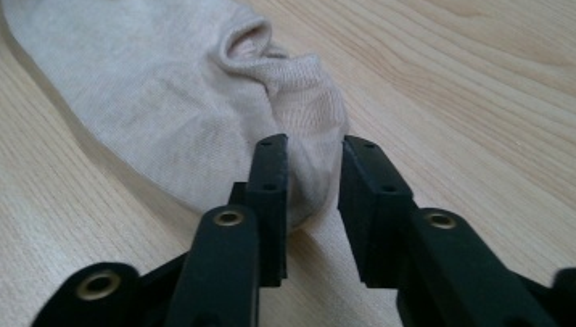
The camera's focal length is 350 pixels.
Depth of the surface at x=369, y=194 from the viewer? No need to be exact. ~8 cm
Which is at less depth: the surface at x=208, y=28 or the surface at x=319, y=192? the surface at x=319, y=192
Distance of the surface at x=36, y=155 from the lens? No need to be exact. ~13 cm
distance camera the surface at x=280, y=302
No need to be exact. ~11 cm
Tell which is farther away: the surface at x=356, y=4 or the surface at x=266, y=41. the surface at x=356, y=4
